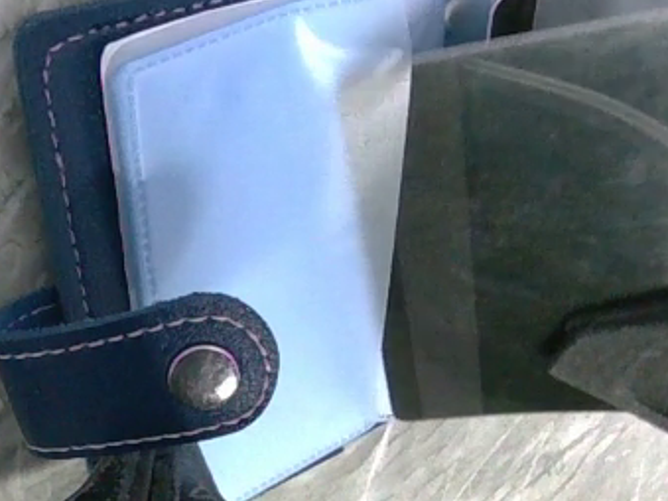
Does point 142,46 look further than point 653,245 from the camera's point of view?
No

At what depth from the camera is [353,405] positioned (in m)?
0.175

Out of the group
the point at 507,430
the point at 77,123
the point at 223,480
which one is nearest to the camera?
the point at 77,123

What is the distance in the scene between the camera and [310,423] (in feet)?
0.555

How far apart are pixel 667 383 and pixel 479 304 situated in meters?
0.038

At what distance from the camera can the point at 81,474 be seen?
144mm

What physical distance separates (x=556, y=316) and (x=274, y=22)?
8.5 cm

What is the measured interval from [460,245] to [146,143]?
6.9cm

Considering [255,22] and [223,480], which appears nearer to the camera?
[255,22]

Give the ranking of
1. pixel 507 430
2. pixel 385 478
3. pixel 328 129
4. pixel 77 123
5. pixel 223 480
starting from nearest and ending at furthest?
1. pixel 77 123
2. pixel 328 129
3. pixel 223 480
4. pixel 385 478
5. pixel 507 430

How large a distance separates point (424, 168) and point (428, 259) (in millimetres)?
19

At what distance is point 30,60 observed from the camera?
0.106 meters

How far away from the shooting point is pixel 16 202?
0.116 metres

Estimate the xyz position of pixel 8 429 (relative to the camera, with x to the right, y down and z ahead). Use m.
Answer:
(-0.052, 0.029, 0.130)

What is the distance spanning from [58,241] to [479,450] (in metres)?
0.154

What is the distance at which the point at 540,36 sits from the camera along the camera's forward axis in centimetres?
14.9

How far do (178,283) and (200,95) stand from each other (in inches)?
1.15

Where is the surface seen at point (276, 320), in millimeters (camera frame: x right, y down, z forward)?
(-10, 12, 149)

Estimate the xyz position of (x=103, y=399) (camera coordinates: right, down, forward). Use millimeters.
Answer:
(-32, 21, 114)

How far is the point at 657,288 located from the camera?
171 millimetres

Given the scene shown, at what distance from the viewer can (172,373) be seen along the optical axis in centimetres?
11.3

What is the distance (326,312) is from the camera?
157 mm

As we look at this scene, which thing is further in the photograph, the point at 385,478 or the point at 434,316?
the point at 385,478
